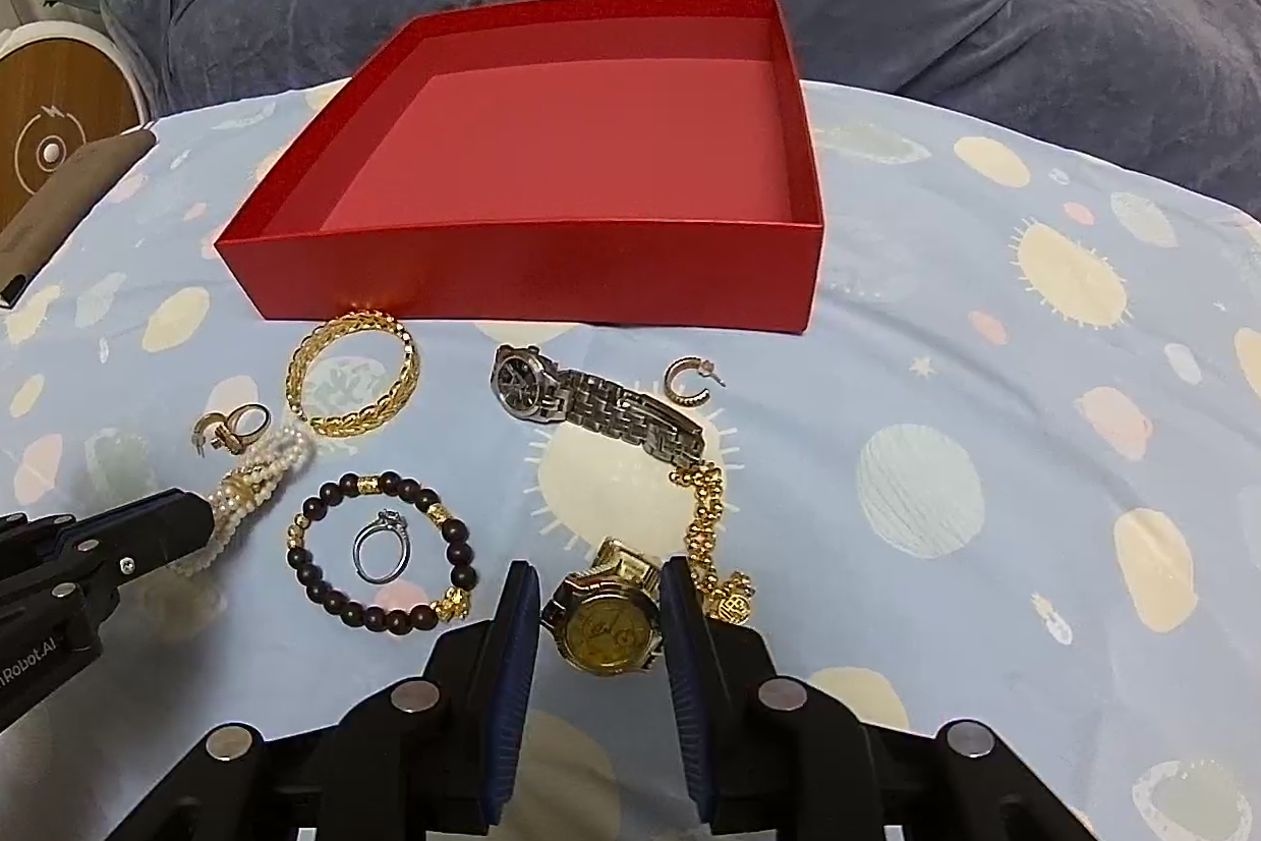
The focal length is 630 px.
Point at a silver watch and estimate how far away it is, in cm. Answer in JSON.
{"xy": [541, 393], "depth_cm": 20.9}
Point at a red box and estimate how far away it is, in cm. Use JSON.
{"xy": [570, 159], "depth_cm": 30.0}
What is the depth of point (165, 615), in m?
0.184
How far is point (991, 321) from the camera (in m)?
0.215
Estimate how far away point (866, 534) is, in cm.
17.7
